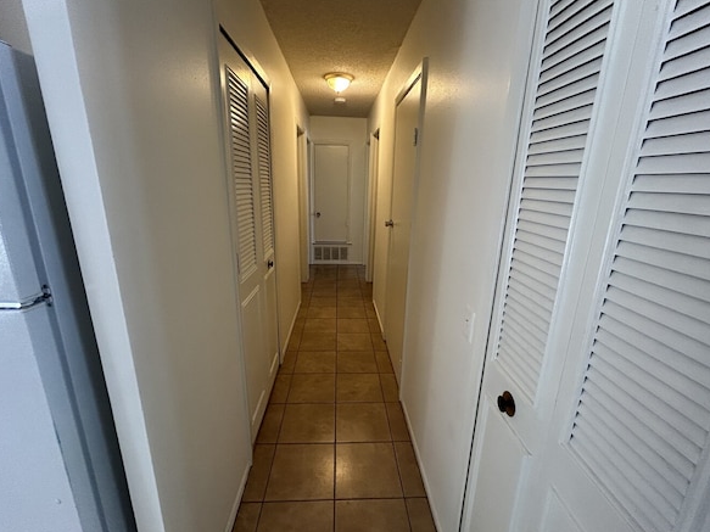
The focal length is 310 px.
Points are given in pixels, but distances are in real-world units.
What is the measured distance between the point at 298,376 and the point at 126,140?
2039 millimetres

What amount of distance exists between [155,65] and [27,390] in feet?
2.57

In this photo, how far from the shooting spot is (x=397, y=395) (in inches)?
86.5

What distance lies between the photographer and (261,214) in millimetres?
1853

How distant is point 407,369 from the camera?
1.98m

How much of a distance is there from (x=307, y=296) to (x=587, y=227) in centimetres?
359

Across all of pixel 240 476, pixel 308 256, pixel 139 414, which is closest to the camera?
pixel 139 414

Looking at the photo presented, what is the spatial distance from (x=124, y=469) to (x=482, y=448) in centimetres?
101

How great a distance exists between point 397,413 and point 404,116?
201 cm

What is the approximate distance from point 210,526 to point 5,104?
4.46ft

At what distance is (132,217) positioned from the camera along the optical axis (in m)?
0.68

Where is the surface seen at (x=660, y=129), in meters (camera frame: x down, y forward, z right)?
(-0.20, 0.44, 0.44)

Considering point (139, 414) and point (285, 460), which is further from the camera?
point (285, 460)

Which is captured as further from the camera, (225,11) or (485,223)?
(225,11)

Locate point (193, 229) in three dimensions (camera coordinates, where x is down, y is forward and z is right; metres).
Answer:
(-0.12, 0.98, -0.52)

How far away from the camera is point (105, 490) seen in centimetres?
75

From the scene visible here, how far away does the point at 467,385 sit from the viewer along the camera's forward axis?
1060 millimetres

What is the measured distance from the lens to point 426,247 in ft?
5.14

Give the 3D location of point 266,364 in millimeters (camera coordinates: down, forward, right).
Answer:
(655, 2031, -592)

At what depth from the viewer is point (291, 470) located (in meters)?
1.60

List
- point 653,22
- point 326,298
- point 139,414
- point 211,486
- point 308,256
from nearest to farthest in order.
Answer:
point 653,22 < point 139,414 < point 211,486 < point 326,298 < point 308,256

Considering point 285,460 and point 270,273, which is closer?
point 285,460

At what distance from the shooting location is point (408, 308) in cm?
194
